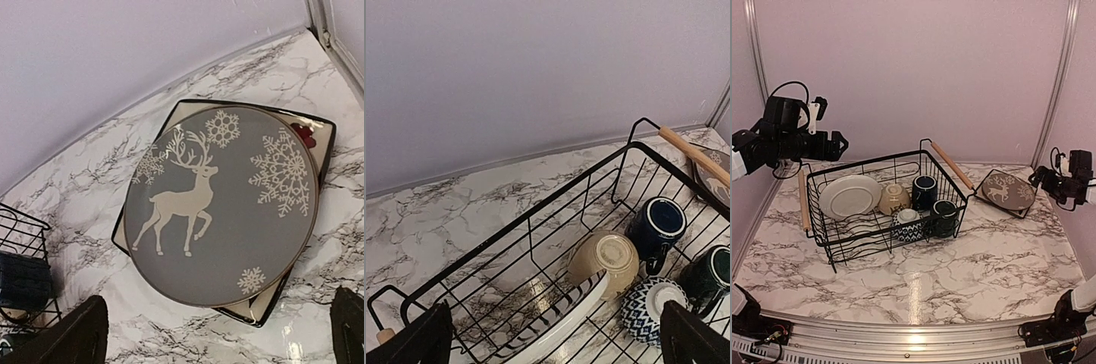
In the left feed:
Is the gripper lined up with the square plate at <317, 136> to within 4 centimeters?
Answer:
No
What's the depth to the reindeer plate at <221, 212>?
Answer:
25.7 centimeters
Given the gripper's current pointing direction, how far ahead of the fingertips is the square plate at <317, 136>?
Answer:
17.7 centimeters
